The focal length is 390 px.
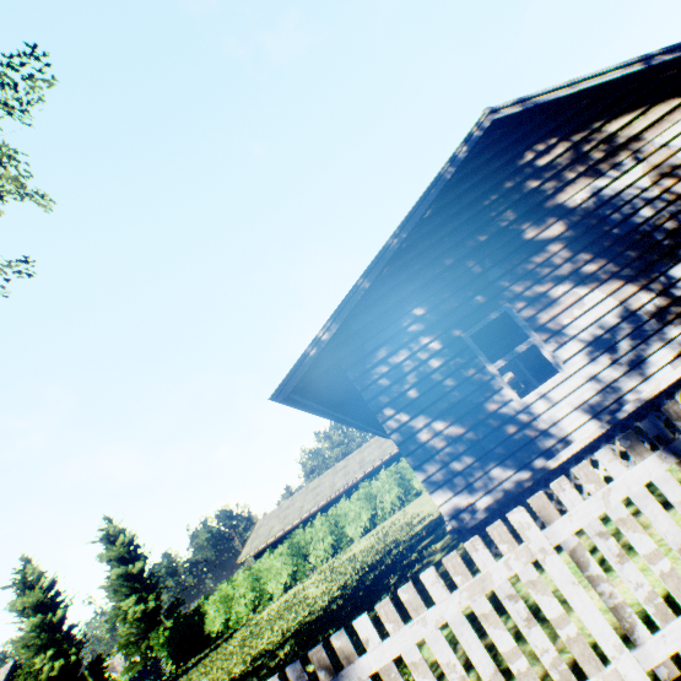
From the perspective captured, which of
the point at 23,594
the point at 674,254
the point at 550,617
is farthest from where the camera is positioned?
the point at 23,594

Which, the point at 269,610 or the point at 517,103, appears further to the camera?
the point at 269,610

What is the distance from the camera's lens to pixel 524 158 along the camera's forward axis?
7.69 meters

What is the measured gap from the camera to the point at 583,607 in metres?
2.39

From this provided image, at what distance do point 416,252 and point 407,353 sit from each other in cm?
206

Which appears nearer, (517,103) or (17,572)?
(517,103)

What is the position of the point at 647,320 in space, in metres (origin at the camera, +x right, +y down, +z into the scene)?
(5.20, -0.33, 6.40)

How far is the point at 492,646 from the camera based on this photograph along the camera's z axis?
14.0 ft

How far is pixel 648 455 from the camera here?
8.54 ft

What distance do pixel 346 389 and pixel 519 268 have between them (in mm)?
4633

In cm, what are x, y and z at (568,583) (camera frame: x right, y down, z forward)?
(147, 156, 244)

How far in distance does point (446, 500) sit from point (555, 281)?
4.29 metres

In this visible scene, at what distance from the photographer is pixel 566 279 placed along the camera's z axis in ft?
22.6

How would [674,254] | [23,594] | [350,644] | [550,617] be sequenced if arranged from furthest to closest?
[23,594] → [674,254] → [350,644] → [550,617]

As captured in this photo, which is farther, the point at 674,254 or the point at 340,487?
the point at 340,487

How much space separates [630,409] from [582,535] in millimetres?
2207

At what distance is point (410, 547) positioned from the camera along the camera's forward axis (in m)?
12.4

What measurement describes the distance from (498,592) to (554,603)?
0.35 metres

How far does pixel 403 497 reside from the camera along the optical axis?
26345 mm

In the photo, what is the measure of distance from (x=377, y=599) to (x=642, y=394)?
24.8 feet

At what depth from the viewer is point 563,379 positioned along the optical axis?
21.1 feet

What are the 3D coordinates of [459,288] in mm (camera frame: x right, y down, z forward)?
(2242, -961, 7252)

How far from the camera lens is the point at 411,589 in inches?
107
